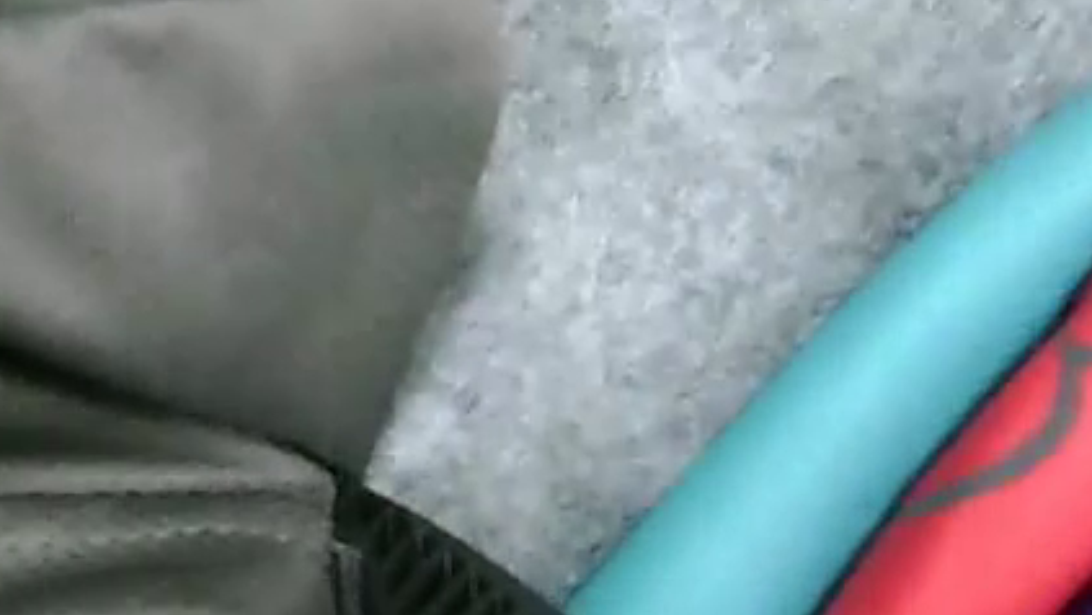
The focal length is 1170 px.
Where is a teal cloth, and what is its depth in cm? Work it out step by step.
Pixel: (711, 590)
Opposite edges: (873, 278), (992, 385)
Size in the image = √((992 − 873)² + (385 − 278)²) = 160 px
Physical size ≈ 1.6 cm
Distance = focal length × physical size / size in the image = 1170 × 1.6 / 160 = 11.7 cm
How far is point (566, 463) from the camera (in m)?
0.126
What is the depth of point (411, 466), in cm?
12.2
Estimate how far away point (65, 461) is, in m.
0.108
